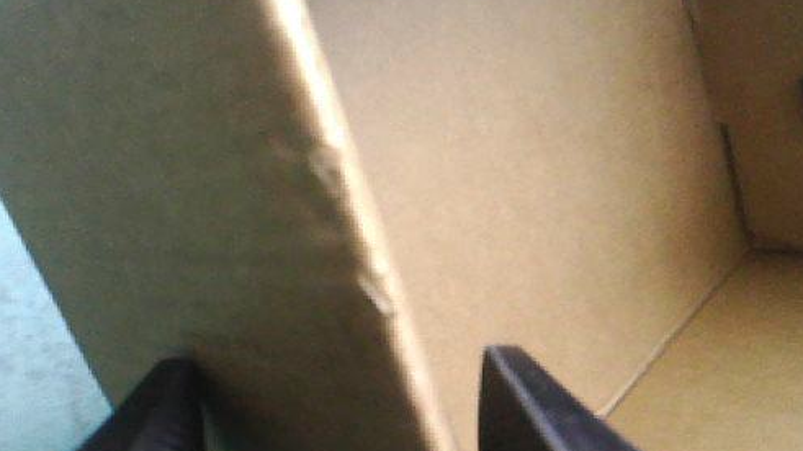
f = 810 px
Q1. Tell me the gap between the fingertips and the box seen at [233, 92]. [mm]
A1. 54 mm.

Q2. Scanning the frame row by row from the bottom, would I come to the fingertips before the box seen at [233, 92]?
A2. Yes.

